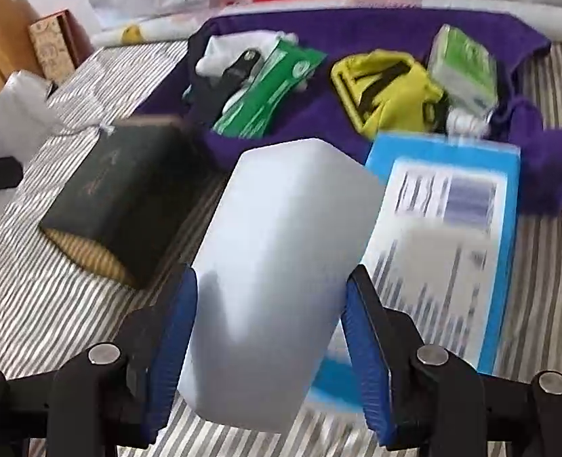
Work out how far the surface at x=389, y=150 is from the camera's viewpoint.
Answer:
Maybe 9.1 in.
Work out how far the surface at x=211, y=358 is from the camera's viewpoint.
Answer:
Maybe 4.6 in.
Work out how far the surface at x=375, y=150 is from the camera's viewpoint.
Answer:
Maybe 9.2 in.
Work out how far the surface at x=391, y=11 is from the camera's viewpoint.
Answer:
Maybe 14.4 in.
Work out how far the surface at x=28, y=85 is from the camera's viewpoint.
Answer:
Maybe 7.8 in.
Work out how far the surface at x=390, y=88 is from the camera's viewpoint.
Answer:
Maybe 12.2 in.
